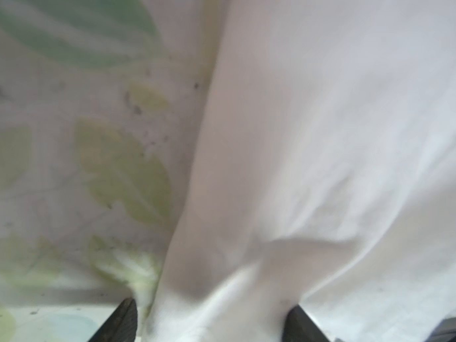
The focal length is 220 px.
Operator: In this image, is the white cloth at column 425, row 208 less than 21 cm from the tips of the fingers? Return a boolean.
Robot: True
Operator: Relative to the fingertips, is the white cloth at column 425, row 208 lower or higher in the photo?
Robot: Higher
